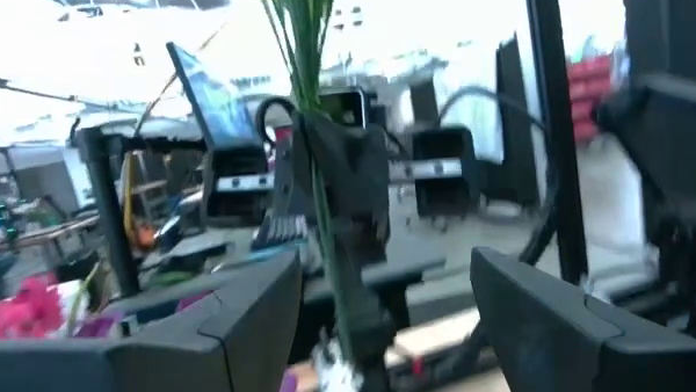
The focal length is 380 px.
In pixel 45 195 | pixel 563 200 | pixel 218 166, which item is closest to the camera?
pixel 218 166

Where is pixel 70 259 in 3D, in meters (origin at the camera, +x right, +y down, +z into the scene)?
(-2.717, 0.619, 3.677)

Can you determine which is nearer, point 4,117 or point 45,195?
point 4,117

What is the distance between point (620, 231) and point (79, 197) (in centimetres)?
573.2

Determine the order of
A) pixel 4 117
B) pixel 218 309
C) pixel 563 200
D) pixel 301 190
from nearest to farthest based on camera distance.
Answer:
1. pixel 218 309
2. pixel 301 190
3. pixel 563 200
4. pixel 4 117

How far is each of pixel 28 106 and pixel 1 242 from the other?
142.7 cm

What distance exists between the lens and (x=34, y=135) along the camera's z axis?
4050mm

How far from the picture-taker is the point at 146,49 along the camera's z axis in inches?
169.22

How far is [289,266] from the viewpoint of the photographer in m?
0.090

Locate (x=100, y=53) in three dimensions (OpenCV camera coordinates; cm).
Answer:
(-272.2, -156.2, 412.9)

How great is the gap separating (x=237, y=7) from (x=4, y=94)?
2.502m

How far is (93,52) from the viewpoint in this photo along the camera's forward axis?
408.6 cm

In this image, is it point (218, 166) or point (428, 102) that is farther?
point (428, 102)

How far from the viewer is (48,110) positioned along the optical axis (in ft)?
13.283

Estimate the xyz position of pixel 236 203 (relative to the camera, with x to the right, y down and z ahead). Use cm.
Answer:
(-7.8, 0.5, 26.3)

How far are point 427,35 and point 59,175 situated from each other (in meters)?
4.677

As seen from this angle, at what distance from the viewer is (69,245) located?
424.0cm

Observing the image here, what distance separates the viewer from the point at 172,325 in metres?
0.062

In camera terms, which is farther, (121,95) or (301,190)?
(121,95)

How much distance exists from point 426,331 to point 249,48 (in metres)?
4.105

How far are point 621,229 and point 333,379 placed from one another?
3.380m

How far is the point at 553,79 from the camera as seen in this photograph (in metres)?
0.540

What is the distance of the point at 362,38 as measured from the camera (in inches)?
177.34
